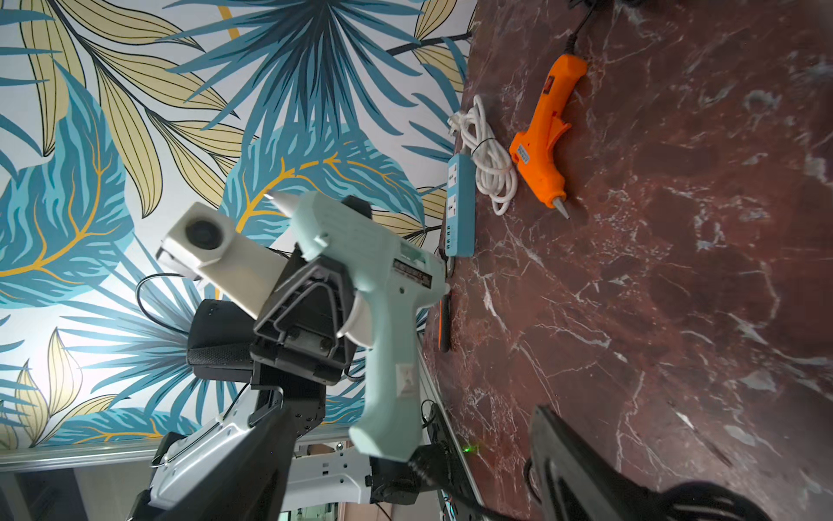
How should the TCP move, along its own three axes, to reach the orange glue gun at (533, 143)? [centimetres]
Right 13.1cm, up 4.8cm, forward 27.0cm.
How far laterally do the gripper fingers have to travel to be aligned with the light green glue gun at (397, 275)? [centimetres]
Left 0.8cm.
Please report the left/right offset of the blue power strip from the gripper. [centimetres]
Right 8.1cm.
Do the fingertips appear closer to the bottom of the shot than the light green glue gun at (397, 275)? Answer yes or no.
Yes.
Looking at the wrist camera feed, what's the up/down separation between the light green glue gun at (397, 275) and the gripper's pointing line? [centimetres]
Up 0.3cm.
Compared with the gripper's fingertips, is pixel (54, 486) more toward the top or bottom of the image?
Bottom.
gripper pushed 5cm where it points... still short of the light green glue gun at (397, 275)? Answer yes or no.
Yes.
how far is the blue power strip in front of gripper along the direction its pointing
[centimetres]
Approx. 41.1cm.
